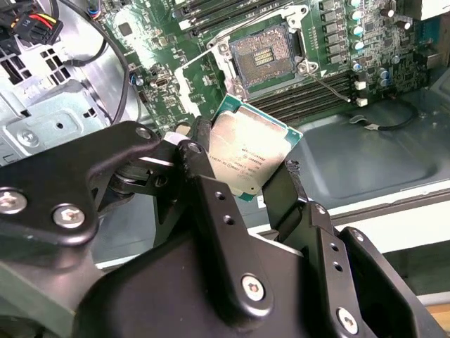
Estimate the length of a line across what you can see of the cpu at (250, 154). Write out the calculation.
Physical span ≈ 4.2 cm
Edge pixels: (210, 132), (276, 169)
Span in the image = sqrt((276 - 210)^2 + (169 - 132)^2) = 76 px
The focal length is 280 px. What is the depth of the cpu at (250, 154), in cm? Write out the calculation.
Distance from the camera = focal length * physical span / span in the image = 280 * 4.2 / 76 = 15.5 cm
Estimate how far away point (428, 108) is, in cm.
26.2
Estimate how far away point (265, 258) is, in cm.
8.4
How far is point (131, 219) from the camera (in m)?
0.306
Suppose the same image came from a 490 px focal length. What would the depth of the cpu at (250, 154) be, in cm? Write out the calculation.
Distance from the camera = focal length * physical span / span in the image = 490 * 4.2 / 76 = 27.1 cm
